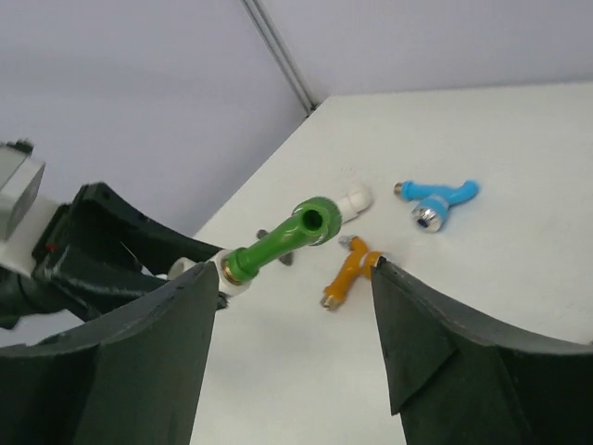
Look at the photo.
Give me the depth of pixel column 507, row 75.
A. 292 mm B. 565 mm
B
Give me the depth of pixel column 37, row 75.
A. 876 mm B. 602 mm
B
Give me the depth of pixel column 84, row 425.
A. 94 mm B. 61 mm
B
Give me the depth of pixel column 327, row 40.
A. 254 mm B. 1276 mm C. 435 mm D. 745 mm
D
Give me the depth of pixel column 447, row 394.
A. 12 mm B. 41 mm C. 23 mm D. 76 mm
D
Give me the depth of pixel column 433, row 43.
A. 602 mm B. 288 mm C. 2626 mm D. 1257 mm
A
